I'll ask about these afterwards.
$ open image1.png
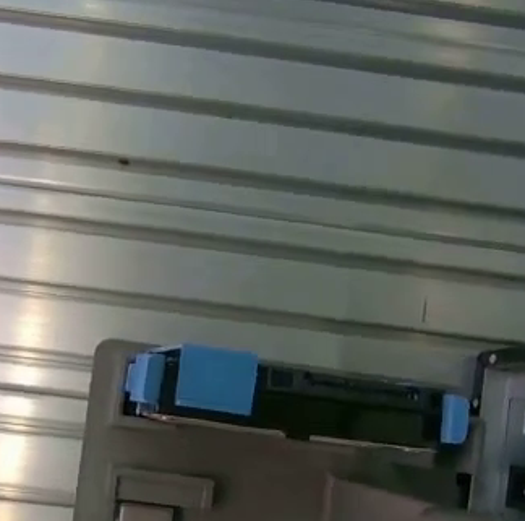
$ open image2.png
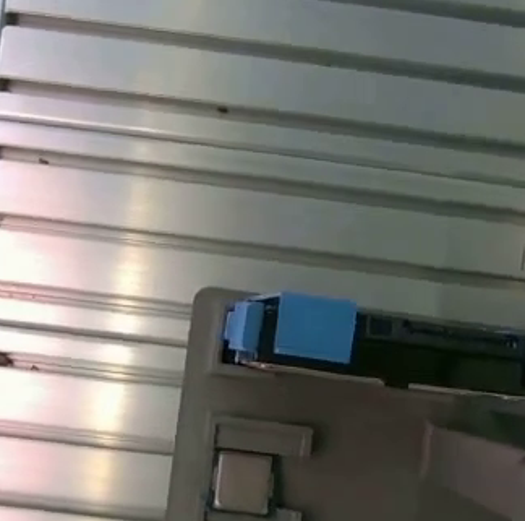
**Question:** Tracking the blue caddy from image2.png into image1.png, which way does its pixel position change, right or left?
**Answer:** Left

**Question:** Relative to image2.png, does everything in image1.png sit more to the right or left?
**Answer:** Left

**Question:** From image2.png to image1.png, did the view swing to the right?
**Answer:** Yes

